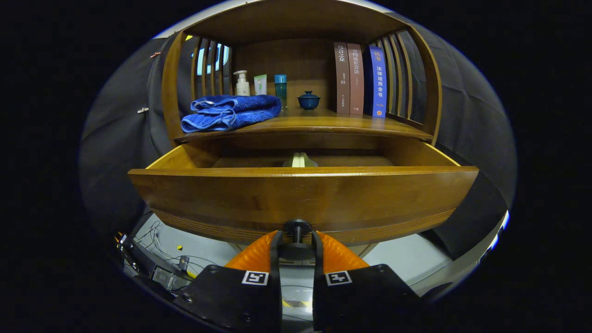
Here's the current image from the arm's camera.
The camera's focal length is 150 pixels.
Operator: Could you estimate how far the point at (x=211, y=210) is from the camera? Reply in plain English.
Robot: The z-distance from the camera to the point at (x=211, y=210) is 132 mm.
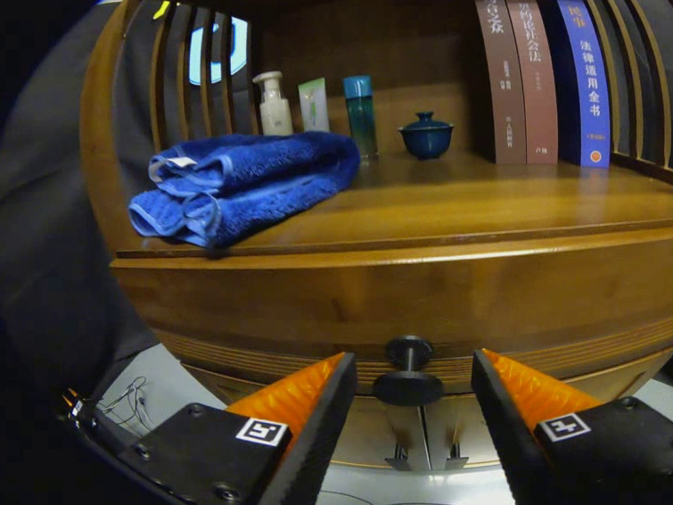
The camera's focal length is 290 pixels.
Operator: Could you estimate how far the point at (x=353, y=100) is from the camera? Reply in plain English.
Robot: The z-distance from the camera to the point at (x=353, y=100) is 336 mm.
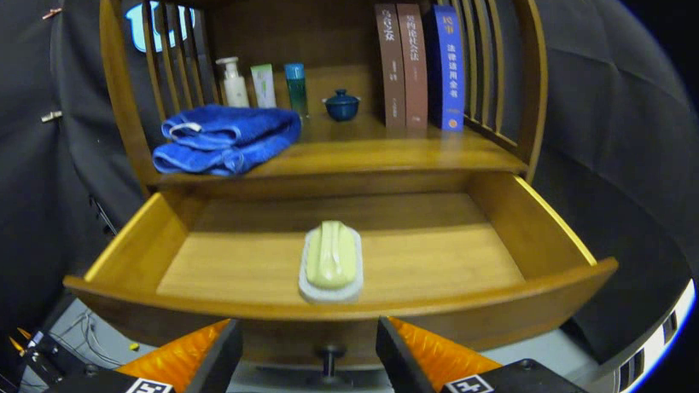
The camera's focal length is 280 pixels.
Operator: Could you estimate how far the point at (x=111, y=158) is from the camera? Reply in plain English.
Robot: The z-distance from the camera to the point at (x=111, y=158) is 883 mm.
